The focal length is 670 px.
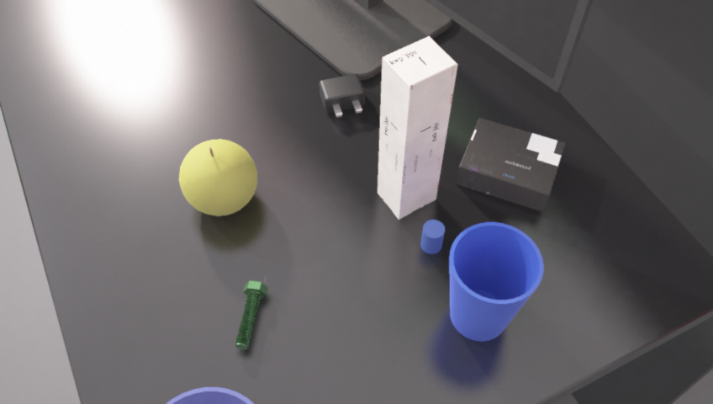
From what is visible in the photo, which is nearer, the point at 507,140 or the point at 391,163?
the point at 391,163

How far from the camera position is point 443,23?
805 mm

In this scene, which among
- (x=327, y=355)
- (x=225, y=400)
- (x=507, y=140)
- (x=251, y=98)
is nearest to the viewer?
(x=225, y=400)

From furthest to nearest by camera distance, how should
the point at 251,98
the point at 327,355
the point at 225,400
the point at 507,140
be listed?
the point at 251,98 → the point at 507,140 → the point at 327,355 → the point at 225,400

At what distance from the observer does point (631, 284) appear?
0.616 metres

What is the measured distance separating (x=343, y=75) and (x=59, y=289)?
373mm

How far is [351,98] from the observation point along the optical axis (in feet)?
2.380

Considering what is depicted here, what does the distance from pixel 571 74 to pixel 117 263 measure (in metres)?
0.633

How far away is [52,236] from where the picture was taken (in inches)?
25.51

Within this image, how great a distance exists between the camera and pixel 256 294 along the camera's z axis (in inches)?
23.47

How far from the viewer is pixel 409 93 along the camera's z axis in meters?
0.514

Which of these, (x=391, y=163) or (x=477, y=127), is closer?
(x=391, y=163)

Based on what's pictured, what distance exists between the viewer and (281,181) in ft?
2.246

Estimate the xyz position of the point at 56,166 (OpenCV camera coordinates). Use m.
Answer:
(-0.310, -0.037, 0.697)

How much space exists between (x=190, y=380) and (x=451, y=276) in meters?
0.236

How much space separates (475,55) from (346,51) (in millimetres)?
151

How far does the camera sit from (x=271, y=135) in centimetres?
71.9

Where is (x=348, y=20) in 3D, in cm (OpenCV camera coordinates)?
(-1.0, -21.8, 80.9)

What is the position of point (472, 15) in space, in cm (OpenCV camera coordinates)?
(11.4, -18.4, 66.3)

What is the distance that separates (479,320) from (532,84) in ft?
1.090

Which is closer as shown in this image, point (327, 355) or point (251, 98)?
point (327, 355)

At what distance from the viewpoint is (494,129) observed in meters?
0.684

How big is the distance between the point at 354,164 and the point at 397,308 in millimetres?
168
